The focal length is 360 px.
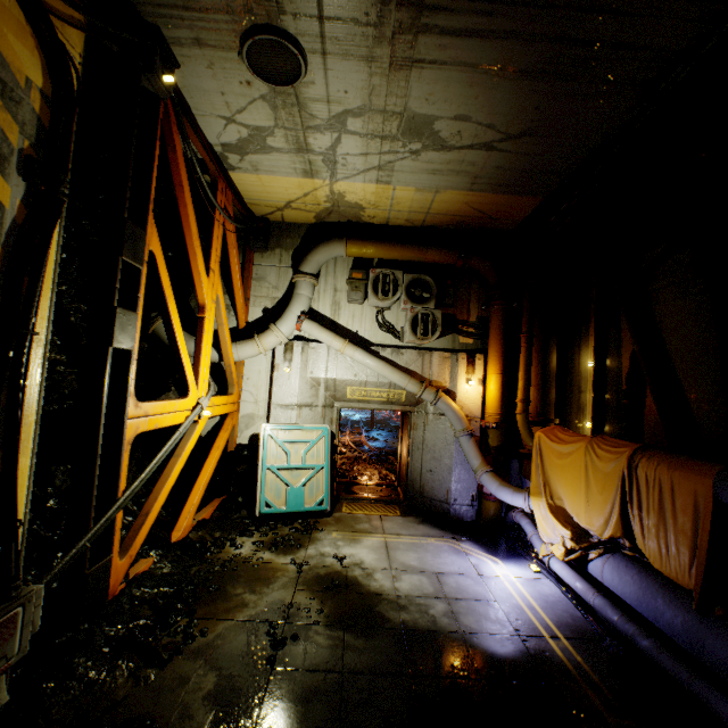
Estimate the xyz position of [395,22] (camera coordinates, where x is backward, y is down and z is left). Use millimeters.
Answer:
(-4082, -3833, -351)

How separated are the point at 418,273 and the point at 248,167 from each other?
462cm

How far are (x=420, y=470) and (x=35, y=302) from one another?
26.9 ft

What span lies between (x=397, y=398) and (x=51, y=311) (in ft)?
23.8

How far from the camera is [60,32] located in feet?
10.6

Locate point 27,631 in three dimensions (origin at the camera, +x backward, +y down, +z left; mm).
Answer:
(-3145, 2314, 2904)

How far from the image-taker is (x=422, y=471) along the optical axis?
9281 millimetres

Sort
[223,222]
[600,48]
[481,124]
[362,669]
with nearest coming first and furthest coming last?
[362,669]
[600,48]
[481,124]
[223,222]

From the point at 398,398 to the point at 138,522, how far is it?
6.02 metres

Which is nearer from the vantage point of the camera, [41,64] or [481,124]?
[41,64]

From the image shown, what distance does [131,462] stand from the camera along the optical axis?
23.5 feet

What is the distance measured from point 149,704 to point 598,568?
6177 millimetres

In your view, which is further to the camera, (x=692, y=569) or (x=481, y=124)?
(x=481, y=124)

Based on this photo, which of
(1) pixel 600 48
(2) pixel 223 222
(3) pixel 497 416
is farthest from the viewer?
(3) pixel 497 416

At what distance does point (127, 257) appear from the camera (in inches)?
169

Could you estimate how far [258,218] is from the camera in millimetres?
9234

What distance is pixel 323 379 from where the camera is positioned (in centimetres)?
904

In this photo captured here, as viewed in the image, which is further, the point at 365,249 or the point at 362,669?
the point at 365,249

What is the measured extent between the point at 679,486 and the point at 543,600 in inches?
103

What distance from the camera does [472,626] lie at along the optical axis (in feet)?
15.8

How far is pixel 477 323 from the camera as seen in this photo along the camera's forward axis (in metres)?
9.47

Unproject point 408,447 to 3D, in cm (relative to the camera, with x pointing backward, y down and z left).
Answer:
(-959, 220, -118)

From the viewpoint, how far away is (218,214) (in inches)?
276
